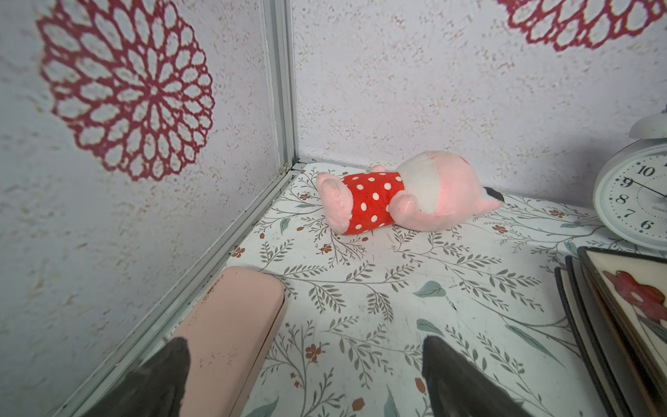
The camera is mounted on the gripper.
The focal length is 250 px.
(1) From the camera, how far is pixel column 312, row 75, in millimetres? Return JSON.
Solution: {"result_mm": 433}
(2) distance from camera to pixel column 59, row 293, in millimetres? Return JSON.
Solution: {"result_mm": 186}
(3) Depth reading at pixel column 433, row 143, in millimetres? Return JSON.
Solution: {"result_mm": 435}
